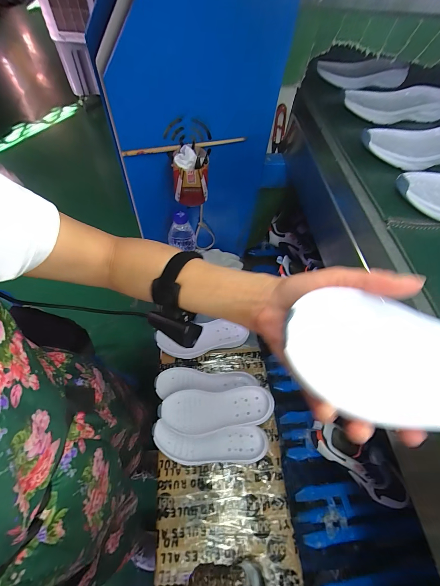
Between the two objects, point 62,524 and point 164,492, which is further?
point 164,492

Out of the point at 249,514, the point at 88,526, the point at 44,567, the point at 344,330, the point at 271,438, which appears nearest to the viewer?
the point at 344,330

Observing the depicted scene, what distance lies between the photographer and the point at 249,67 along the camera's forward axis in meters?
0.39

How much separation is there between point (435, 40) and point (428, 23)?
0.133 ft

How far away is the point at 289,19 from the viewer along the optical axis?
330mm

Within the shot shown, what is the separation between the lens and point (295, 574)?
1.466ft

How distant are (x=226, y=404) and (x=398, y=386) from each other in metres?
0.40

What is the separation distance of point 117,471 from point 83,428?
0.13 metres

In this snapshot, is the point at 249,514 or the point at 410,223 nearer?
the point at 410,223

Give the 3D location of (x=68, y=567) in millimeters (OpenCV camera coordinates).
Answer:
(-171, 311, 303)

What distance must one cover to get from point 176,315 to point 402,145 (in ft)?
1.51

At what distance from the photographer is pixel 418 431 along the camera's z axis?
0.599 feet

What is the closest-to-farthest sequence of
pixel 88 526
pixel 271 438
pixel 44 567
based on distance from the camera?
1. pixel 44 567
2. pixel 88 526
3. pixel 271 438

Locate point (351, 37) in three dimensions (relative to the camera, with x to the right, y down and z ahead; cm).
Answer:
(21.1, -40.9, 42.7)

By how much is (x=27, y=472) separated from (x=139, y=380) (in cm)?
110.4

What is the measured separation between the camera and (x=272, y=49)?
36.3cm

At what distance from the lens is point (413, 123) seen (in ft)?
1.71

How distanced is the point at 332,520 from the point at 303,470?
0.658ft

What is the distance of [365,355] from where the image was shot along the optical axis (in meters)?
0.19

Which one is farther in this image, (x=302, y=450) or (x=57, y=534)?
(x=302, y=450)

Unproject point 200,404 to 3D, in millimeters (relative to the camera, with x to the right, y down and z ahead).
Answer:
(-40, 225, 536)

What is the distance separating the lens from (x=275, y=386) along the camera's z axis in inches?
25.42

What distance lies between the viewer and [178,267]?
12.01 inches
